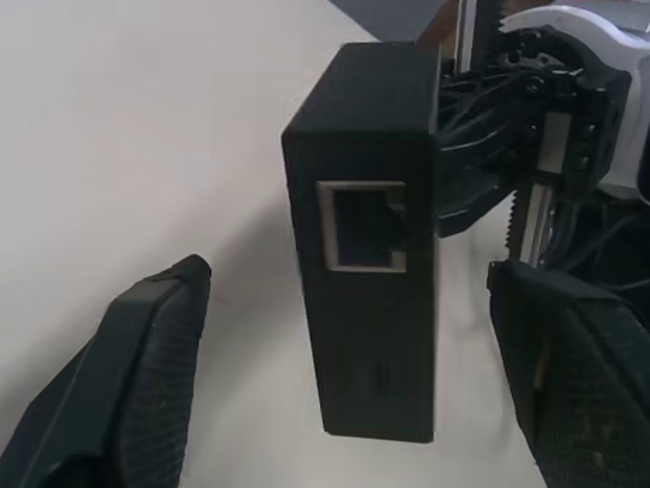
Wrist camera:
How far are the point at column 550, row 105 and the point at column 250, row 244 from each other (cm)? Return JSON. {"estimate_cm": 13.6}
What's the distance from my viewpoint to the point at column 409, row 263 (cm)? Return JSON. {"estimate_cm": 8.5}
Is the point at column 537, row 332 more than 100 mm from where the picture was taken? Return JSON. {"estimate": false}
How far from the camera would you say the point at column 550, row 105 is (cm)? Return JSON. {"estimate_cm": 15.0}
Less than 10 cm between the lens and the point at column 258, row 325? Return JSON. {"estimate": false}
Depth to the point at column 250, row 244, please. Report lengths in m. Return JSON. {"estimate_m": 0.242}
